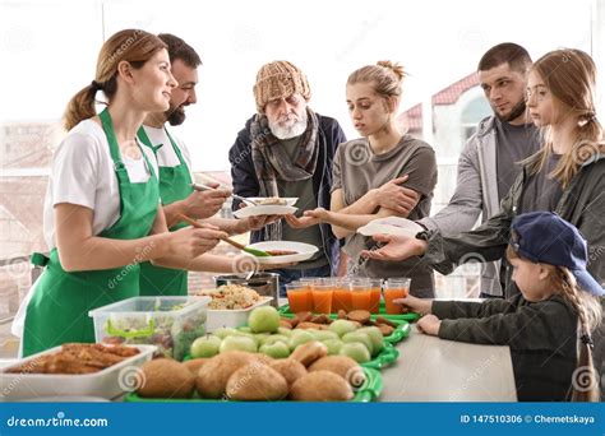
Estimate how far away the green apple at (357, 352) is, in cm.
130.5
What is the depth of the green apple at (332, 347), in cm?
128.9
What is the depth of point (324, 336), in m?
1.33
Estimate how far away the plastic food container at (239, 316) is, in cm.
157.9
